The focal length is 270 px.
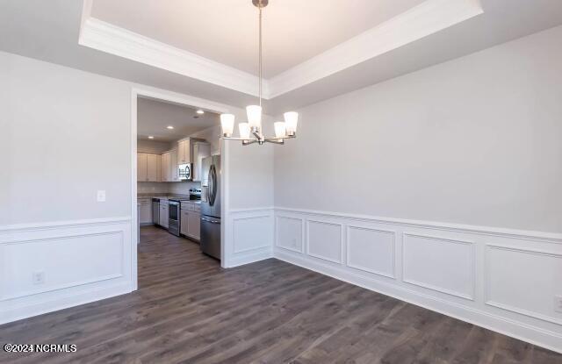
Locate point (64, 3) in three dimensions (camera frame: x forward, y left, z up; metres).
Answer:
(1.94, 1.55, 1.28)

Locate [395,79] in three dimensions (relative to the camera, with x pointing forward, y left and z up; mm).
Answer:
(3201, -1354, 1214)

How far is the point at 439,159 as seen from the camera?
2840 mm

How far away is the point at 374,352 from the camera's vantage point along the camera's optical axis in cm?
218

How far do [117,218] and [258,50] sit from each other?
2.59 m

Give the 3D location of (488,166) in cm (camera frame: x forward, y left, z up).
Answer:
(253, -194, 15)

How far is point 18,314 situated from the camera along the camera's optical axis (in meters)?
2.64

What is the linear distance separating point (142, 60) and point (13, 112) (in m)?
1.32

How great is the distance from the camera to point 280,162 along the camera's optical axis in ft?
15.5

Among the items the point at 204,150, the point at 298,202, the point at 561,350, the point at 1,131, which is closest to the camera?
the point at 561,350

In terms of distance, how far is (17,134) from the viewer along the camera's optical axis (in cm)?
267

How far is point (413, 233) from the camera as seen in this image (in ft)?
10.0

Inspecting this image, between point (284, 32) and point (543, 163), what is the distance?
2.58m

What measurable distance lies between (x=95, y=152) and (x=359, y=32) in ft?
10.4

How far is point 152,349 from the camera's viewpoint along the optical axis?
2178mm

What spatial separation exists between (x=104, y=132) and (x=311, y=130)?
276cm

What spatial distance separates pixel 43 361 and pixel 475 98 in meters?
4.27

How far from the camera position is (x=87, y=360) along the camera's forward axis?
204 cm

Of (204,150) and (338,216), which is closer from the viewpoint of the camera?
(338,216)

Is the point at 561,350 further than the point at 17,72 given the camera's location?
No

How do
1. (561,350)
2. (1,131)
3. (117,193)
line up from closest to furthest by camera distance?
(561,350) → (1,131) → (117,193)

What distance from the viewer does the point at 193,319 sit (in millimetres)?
2662

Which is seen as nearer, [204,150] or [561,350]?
[561,350]
